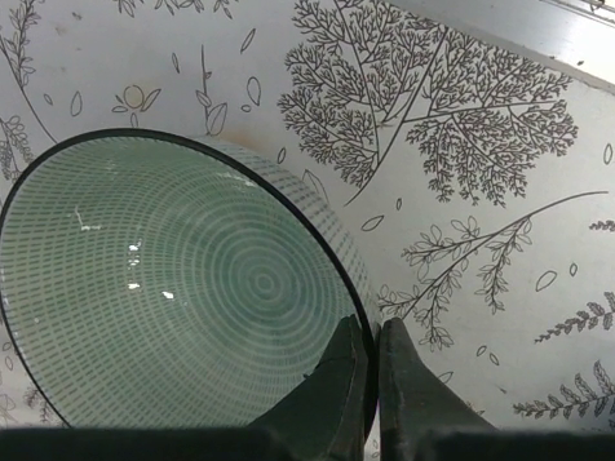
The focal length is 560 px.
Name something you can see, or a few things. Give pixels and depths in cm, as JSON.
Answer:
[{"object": "green striped bowl", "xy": [173, 282], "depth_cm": 18.9}]

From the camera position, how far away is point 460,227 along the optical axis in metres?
0.18

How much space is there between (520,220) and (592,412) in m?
0.07

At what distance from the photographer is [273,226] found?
17.8 cm

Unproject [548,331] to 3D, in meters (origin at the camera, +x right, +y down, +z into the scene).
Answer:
(0.080, 0.033, 0.176)

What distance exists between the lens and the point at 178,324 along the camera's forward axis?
0.625 ft

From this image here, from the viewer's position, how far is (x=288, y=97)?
0.18m

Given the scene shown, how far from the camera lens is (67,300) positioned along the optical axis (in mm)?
177

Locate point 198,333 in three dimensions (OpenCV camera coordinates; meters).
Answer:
(-0.036, 0.035, 0.191)

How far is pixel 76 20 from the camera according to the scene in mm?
198

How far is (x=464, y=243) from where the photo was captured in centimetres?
17.7

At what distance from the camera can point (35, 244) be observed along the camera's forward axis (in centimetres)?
16.9

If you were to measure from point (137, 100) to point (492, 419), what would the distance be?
0.17 metres

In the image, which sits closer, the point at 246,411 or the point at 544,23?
the point at 544,23

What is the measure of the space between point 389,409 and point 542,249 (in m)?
0.11

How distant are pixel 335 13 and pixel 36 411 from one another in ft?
0.72

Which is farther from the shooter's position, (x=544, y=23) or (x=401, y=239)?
(x=401, y=239)
